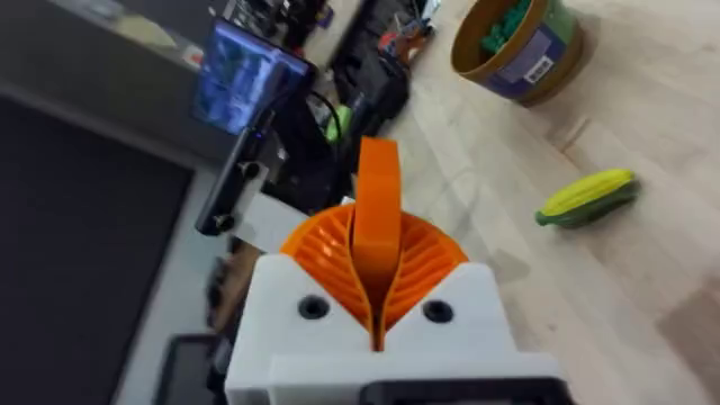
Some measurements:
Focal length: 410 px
Camera-wise, pixel (498, 63) or pixel (135, 224), which is closer? Use a full sentence. When pixel (498, 63) and pixel (135, 224) are compared by distance to the camera, the closer is pixel (498, 63).
Determine whether pixel (2, 198) or pixel (218, 189) is closer to the camera. Use a full sentence. Checking pixel (2, 198) against pixel (218, 189), the one with less depth is pixel (218, 189).
nearer the camera? pixel (208, 323) or pixel (165, 111)
Use a full sentence. Between pixel (208, 323) and pixel (165, 111), the one more in the foreground is pixel (208, 323).
Need depth of pixel (142, 361) from the camera. Measure in feet. Use a full sentence. From where the picture was taken, pixel (142, 361) is about 6.6 feet away.
